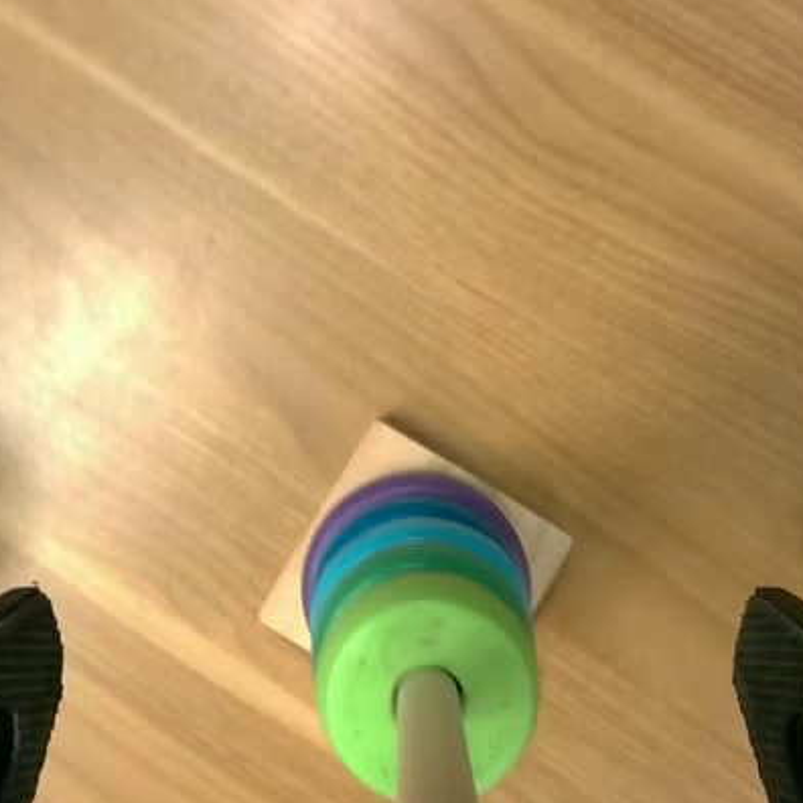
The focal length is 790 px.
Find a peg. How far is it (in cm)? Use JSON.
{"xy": [432, 747], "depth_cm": 14.9}
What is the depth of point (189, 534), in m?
0.300
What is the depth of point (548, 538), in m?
0.282
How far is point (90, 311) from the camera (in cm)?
30.0
